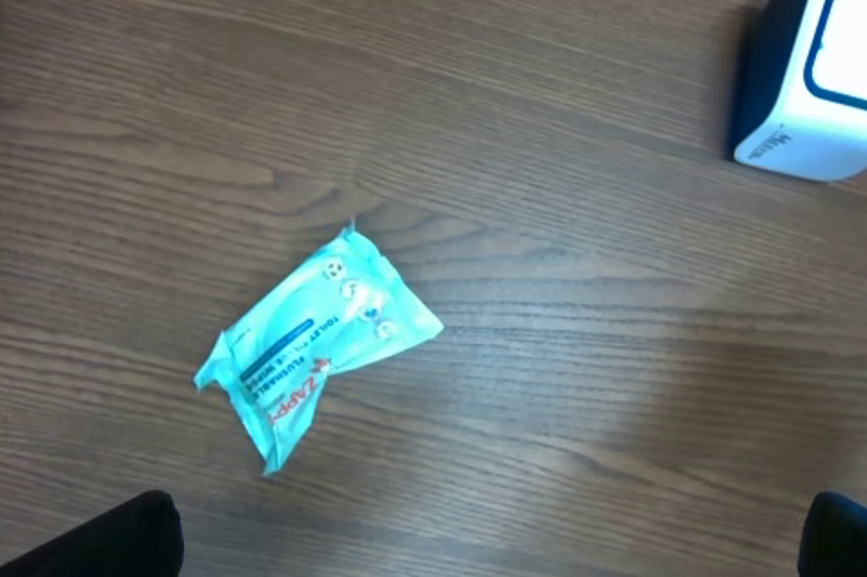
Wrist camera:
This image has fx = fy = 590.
**Checking alignment with the teal packet: does the arm go left or right?**
left

**Forward distance along the gripper's pointing direction, fingertips to the teal packet, in centimeters?**
22.4

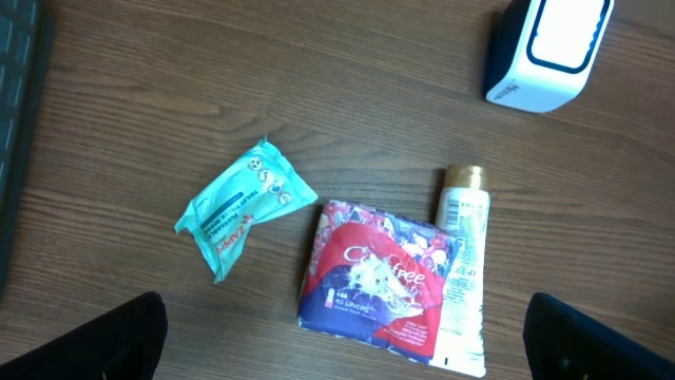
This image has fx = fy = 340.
**Checking alignment with the teal packet: does the arm go left or right?**
left

**Forward distance along the gripper's pointing direction, fingertips to the white printed plastic tube, in centimeters?**
23.3

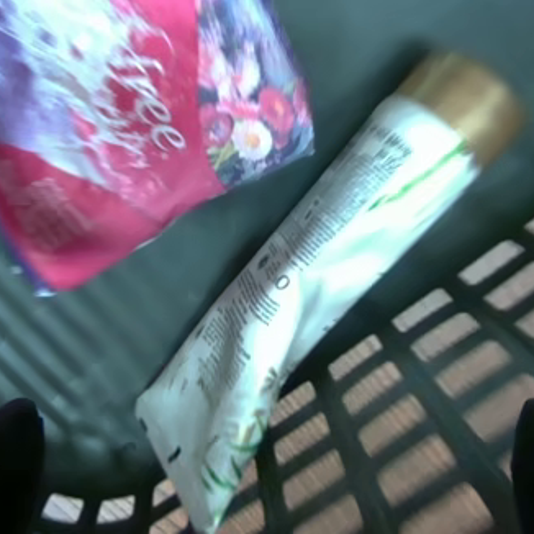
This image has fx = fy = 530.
**Checking alignment with the white printed plastic tube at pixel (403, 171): does the arm go left or right?**
right

**Forward distance along the gripper's pointing direction, fingertips to the white printed plastic tube, in centimeters?**
11.8

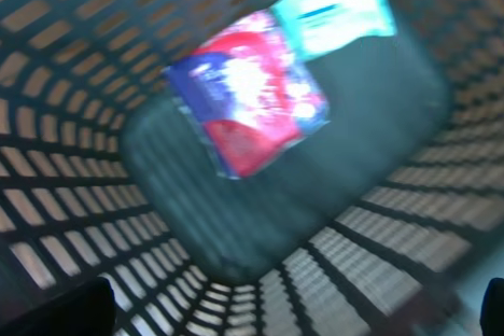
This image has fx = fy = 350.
**Checking alignment with the teal packet: does the arm go left or right?**
right

**Forward distance along the gripper's pointing direction, fingertips to the teal packet, in centimeters?**
35.6

